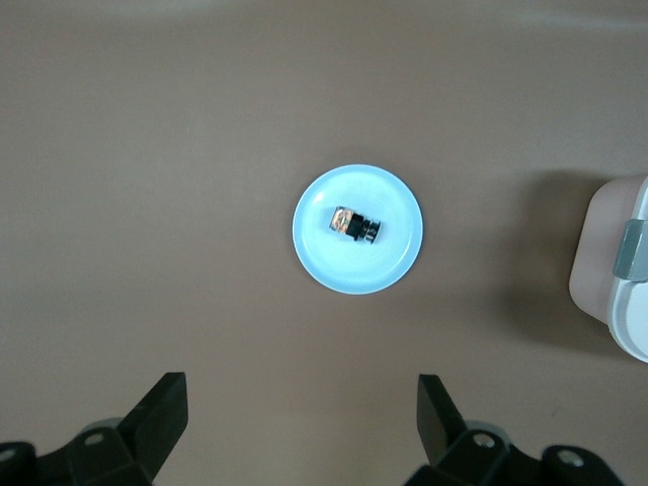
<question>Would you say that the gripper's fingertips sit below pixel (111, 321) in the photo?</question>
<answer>Yes</answer>
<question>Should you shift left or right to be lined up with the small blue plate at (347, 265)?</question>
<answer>Right</answer>
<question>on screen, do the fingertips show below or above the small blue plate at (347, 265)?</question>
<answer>Below</answer>
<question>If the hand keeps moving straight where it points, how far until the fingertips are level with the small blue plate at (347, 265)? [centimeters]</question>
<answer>42.1 centimeters</answer>
